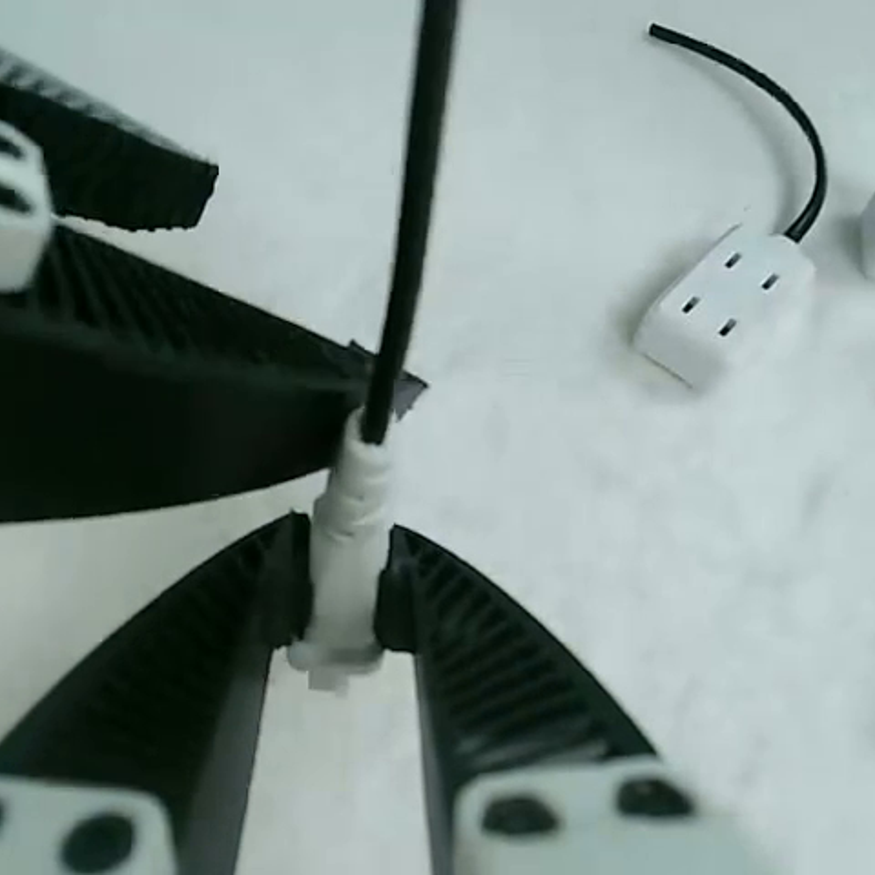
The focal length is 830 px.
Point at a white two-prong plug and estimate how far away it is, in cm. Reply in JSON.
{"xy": [343, 593], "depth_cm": 12.4}
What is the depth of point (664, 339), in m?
0.243
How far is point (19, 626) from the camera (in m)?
0.233
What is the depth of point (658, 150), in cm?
29.5
